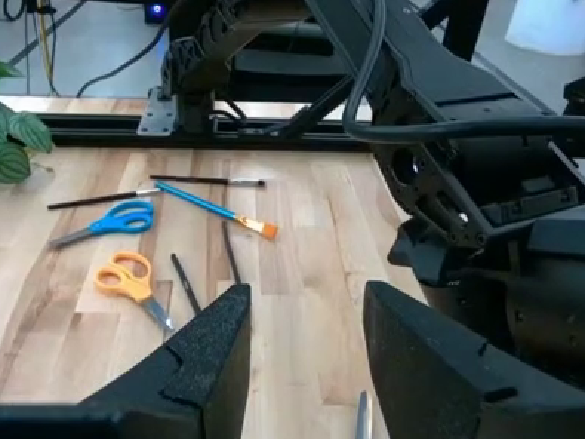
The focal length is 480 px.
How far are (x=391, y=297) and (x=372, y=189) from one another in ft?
1.849

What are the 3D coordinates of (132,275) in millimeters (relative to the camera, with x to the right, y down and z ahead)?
(-160, 55, 469)

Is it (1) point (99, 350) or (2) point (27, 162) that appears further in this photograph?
(2) point (27, 162)

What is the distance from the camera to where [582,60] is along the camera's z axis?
12.857 feet

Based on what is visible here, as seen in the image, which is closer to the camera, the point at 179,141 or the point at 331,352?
the point at 331,352

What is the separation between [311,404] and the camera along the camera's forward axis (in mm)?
380

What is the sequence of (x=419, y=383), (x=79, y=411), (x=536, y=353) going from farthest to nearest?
(x=536, y=353) → (x=419, y=383) → (x=79, y=411)

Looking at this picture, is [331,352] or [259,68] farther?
[259,68]

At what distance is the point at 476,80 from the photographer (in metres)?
0.254

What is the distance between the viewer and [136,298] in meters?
0.444

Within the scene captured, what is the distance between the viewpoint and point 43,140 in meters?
0.586

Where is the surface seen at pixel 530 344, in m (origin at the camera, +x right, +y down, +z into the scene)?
(0.100, 0.053, 0.207)

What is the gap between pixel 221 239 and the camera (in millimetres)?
537

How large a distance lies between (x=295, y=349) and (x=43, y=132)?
42.2 cm

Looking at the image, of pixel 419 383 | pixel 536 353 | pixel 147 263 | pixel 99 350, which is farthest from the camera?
pixel 147 263

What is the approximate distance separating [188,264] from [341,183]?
0.841 feet

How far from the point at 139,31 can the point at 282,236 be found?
3.920 metres

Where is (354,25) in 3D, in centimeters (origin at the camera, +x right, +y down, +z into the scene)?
(3.6, -11.3, 28.3)

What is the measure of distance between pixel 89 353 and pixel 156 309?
6.9 cm

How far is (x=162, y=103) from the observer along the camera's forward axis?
2.496ft

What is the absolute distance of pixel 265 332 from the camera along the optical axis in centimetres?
43.5

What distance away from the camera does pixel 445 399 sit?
0.227 feet

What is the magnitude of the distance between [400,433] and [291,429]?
302 mm
